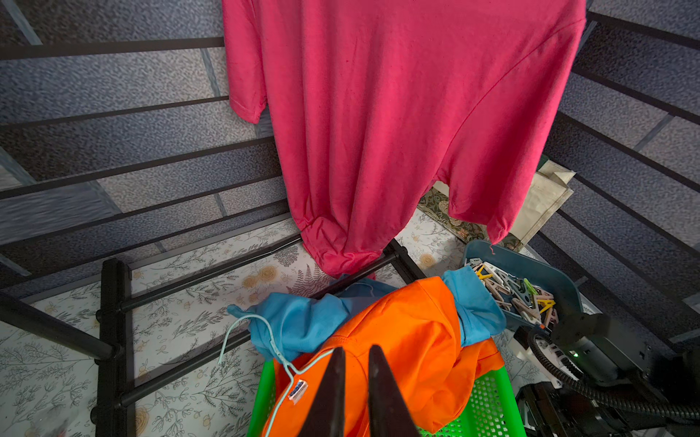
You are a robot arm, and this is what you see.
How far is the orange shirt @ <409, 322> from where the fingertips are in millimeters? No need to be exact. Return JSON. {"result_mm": 260}
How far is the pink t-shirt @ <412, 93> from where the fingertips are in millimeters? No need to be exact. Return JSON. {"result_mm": 290}
